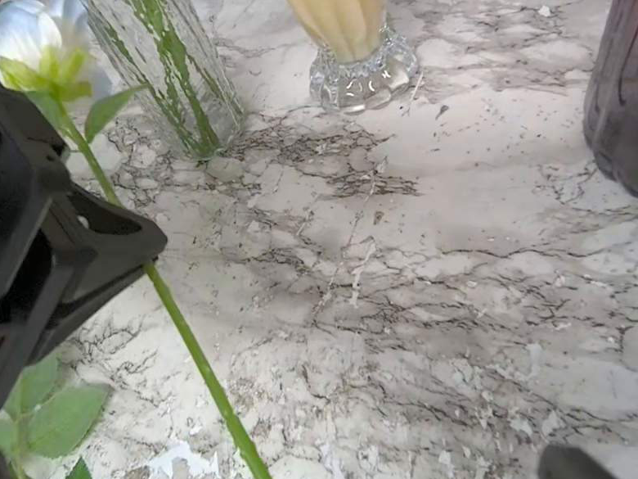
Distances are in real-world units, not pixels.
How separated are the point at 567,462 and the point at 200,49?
0.367 meters

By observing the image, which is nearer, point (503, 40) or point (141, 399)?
point (141, 399)

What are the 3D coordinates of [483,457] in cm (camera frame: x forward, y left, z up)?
(29.1, -7.8, -9.7)

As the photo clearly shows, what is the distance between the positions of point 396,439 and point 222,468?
99 millimetres

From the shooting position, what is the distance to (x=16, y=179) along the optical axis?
14.4cm

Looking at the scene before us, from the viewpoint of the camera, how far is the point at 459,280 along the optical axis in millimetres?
342

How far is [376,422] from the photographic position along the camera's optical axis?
31.3 cm

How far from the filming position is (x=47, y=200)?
0.147 metres

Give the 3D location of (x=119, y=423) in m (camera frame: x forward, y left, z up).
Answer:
(0.355, 0.130, -0.109)

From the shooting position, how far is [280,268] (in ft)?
1.256

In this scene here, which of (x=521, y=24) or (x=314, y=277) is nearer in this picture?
(x=314, y=277)

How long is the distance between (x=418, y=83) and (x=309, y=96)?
0.092 metres

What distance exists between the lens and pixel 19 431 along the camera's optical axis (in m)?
0.347

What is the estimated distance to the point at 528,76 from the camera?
1.346 feet

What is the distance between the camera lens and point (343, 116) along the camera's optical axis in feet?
1.457

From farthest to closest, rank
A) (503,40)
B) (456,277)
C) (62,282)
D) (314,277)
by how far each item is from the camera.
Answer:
(503,40)
(314,277)
(456,277)
(62,282)

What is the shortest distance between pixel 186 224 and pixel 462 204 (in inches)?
8.17

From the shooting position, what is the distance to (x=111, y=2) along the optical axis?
0.340m

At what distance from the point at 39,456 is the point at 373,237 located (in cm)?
25.8

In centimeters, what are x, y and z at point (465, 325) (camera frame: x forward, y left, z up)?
(32.7, -8.1, -4.3)

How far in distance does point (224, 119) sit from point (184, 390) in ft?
0.670

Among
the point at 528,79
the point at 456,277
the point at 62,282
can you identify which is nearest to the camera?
the point at 62,282

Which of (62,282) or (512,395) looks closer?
(62,282)
